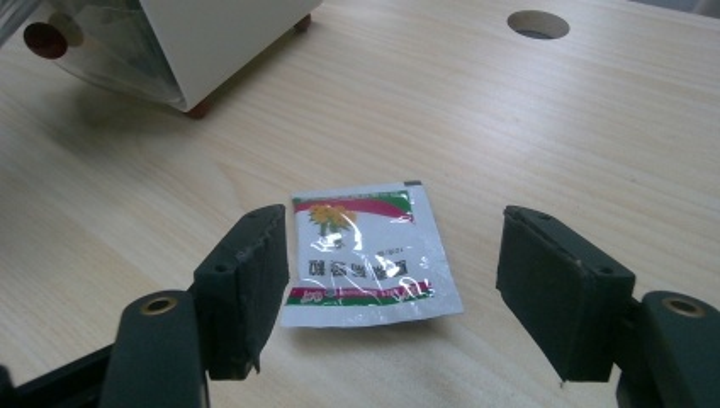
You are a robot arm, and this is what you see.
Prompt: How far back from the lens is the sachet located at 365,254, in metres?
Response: Roughly 0.163 m from the viewpoint.

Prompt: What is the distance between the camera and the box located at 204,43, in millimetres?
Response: 205 mm or so.

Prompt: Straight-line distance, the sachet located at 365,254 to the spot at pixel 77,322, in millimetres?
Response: Just about 128 mm.

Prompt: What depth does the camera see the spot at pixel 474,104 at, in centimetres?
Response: Close to 24.2 cm.

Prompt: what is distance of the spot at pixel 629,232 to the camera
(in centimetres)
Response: I'd say 18.1 cm.

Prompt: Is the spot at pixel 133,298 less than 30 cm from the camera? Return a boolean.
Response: true

